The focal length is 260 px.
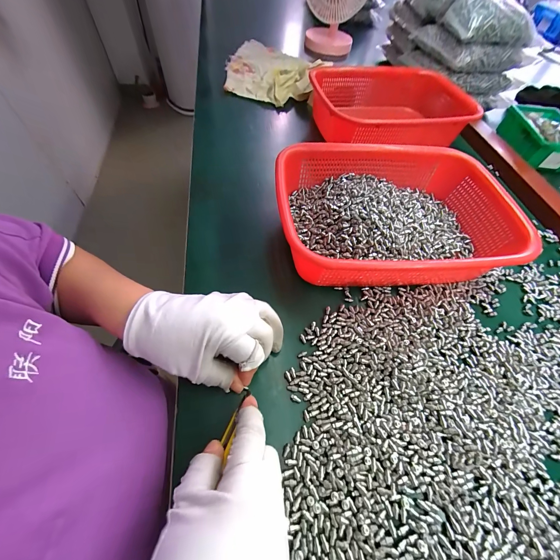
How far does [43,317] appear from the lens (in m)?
0.187

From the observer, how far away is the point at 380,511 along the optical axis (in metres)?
0.201

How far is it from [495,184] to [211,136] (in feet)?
1.664

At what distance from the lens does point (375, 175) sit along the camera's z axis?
394 mm

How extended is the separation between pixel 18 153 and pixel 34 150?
6.3 centimetres

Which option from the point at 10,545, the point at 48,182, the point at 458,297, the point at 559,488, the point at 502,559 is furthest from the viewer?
the point at 48,182

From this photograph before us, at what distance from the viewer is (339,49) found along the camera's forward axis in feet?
2.542

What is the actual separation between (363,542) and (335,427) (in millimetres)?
75

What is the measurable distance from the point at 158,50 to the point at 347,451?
210.0 cm

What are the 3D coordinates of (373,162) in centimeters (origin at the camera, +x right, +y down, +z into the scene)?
(13.7, -17.2, 38.0)

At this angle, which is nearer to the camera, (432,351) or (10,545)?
(10,545)

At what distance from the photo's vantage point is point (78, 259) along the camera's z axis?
0.905 feet

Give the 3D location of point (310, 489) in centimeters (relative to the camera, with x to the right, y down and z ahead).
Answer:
(2.4, 16.5, 20.4)

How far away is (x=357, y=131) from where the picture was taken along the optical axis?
425 mm

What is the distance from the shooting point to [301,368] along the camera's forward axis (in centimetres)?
25.8

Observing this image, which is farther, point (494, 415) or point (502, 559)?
point (494, 415)

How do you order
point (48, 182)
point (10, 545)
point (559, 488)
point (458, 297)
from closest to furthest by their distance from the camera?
point (10, 545)
point (559, 488)
point (458, 297)
point (48, 182)

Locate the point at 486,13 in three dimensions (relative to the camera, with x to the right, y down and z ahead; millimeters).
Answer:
(376, -485, 470)

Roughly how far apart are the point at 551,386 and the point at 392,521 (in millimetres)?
218

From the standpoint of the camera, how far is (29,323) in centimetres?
17.5

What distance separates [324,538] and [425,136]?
0.555 meters

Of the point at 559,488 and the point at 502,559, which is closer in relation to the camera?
the point at 502,559

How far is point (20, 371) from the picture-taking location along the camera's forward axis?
15.6cm
